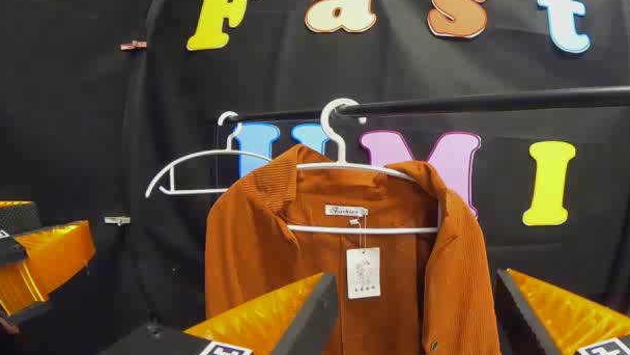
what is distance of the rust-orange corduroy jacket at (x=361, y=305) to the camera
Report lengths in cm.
46.3 cm.
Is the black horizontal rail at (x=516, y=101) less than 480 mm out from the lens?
Yes.
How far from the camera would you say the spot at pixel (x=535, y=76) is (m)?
0.810 m.
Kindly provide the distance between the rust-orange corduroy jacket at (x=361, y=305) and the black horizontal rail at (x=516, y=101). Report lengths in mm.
385 mm.
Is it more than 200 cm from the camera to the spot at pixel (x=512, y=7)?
No.
